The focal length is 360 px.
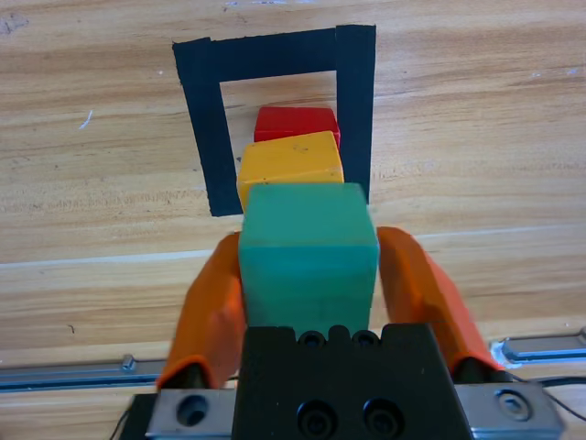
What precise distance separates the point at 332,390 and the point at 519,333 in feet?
1.005

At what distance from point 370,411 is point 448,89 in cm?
18.2

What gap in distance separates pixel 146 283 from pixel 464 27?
0.846 ft

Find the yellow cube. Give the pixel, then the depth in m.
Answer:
(290, 164), 0.140 m

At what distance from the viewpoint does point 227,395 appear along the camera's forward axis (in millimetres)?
74

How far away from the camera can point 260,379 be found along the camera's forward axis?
0.220 feet

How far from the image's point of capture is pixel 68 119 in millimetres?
202

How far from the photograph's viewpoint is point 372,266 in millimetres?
106

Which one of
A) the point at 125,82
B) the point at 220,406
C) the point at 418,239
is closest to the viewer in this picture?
the point at 220,406

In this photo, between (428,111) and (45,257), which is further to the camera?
(45,257)

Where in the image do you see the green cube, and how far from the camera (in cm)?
[308, 258], 10.5 cm

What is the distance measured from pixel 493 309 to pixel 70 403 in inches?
15.80

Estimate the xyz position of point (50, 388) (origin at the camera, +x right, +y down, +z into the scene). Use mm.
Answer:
(-212, 145, 313)

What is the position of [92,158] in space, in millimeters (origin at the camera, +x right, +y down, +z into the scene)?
(-119, -39, 214)

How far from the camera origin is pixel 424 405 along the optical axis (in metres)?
0.062

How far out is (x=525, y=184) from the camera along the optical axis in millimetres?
225

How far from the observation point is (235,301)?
0.104 metres

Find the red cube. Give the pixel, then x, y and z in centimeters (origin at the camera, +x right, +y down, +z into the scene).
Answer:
(297, 120), at (0.3, -5.1, 18.0)

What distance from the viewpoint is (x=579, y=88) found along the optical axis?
194mm

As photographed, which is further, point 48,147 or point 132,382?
point 132,382
